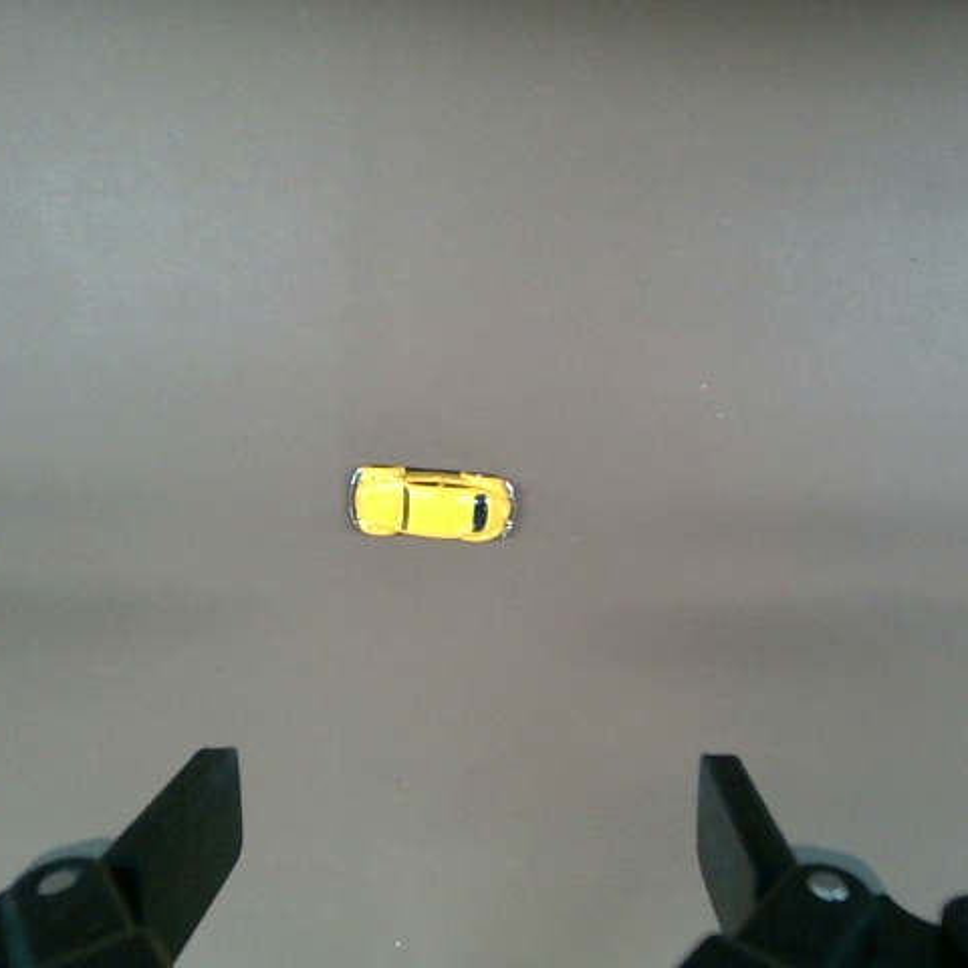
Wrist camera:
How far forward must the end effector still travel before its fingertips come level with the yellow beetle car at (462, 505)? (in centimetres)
~35.3 centimetres
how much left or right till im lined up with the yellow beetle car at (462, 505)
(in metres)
left 0.028 metres
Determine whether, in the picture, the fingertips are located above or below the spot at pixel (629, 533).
below
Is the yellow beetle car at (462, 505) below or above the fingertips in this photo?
above
